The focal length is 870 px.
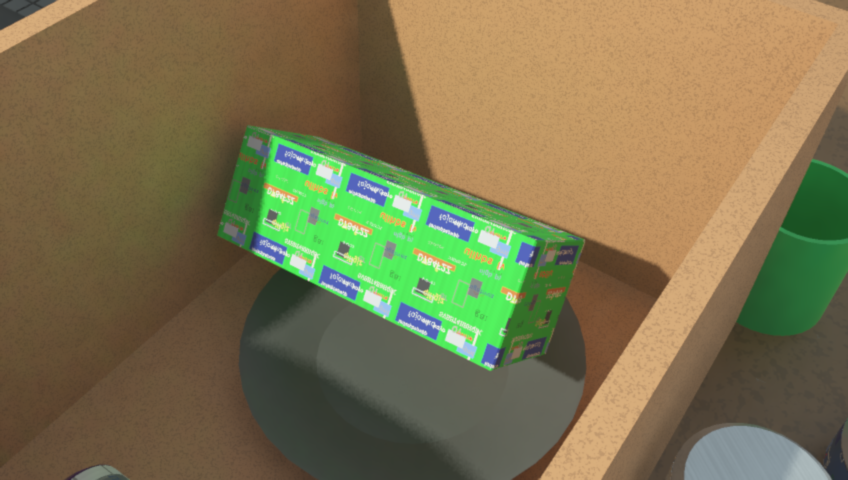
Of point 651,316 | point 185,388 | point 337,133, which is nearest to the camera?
point 651,316

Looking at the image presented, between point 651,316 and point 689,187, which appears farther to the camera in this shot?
point 689,187

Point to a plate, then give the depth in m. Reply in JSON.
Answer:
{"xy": [397, 392], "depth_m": 0.498}

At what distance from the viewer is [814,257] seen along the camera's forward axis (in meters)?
0.491

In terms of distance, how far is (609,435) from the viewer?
239mm

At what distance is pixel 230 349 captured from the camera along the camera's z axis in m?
0.520

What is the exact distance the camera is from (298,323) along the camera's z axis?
1.714 feet

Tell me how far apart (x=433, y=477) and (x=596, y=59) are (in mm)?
240

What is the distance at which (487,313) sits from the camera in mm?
417

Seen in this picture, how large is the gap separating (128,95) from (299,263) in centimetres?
12.4

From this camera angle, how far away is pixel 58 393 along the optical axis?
0.476m

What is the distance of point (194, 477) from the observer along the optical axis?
46.2 cm

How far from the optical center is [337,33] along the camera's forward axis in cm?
55.0

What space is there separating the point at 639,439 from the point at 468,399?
0.714 feet

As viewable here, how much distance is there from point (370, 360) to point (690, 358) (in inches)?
9.11

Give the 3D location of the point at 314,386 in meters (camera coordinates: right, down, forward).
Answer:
(-0.063, 0.084, 0.498)

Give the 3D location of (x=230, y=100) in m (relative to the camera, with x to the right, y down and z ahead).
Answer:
(-0.109, -0.079, 0.490)

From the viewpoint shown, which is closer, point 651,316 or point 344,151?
point 651,316
